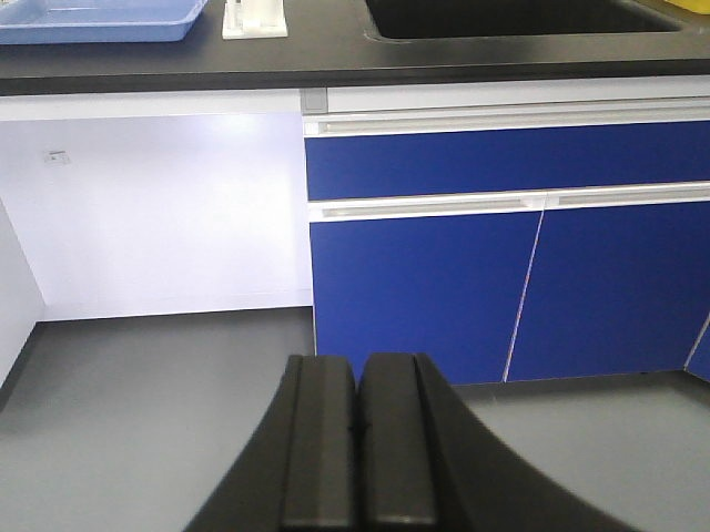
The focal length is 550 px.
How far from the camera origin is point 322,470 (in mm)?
80

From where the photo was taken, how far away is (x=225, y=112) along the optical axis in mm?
766

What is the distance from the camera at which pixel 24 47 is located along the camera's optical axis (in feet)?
2.668

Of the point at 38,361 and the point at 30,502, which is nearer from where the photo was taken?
the point at 30,502

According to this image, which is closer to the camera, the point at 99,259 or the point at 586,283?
the point at 586,283

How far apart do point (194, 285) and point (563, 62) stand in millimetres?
1008

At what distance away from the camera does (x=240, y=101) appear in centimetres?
75.1

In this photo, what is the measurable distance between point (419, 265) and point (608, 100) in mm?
390

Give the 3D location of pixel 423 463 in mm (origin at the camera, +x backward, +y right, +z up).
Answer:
(-84, 11, -33)

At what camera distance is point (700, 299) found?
3.511 feet

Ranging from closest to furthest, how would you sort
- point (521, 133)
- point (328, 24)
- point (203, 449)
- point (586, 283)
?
point (521, 133) → point (328, 24) → point (586, 283) → point (203, 449)

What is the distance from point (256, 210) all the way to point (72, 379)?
576 mm

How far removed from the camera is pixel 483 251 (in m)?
0.958

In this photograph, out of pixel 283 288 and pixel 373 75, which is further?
pixel 283 288

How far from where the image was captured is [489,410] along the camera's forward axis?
1192 millimetres

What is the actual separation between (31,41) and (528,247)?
0.855 m

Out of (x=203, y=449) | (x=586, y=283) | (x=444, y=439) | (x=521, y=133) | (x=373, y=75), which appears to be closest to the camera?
(x=444, y=439)

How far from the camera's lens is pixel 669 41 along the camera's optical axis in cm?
84.8

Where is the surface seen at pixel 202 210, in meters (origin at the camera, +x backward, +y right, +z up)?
(-1.280, -0.354, 0.093)

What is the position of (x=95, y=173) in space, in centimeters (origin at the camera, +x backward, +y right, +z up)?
(-120.4, -56.4, 16.8)

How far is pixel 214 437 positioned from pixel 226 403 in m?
0.087

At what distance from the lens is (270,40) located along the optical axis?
0.843 metres

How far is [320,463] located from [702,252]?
111.9 cm
